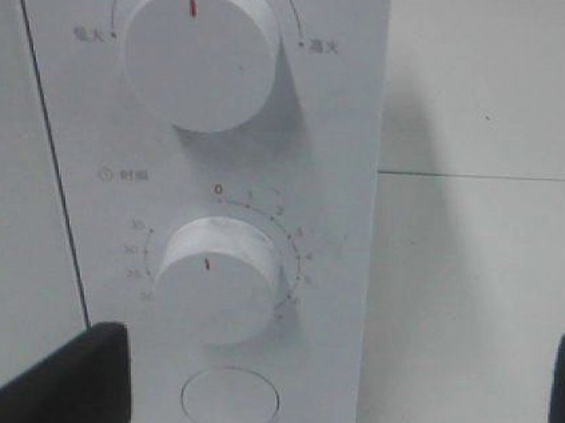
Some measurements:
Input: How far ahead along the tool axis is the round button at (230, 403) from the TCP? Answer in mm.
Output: It's 96 mm.
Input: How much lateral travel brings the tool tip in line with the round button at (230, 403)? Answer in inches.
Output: Roughly 1.6 in to the left.
